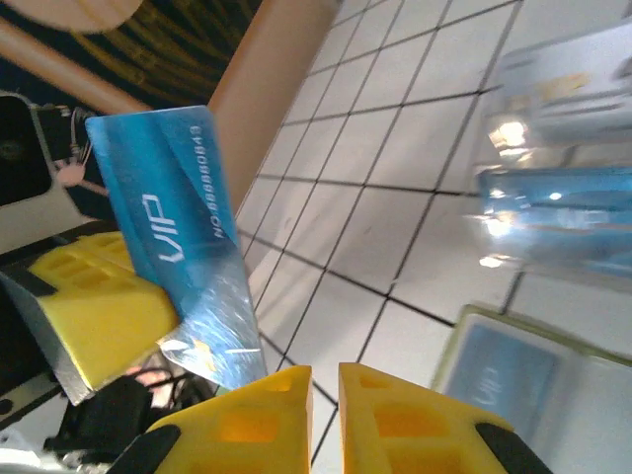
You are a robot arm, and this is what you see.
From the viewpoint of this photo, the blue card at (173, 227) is 0.106 m away.
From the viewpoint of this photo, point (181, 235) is 0.106 m away.
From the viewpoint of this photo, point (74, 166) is 0.608 m away.
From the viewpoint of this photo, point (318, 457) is 0.316 m away.
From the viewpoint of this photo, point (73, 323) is 0.119 m away.
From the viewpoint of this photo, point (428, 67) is 0.420 m away.
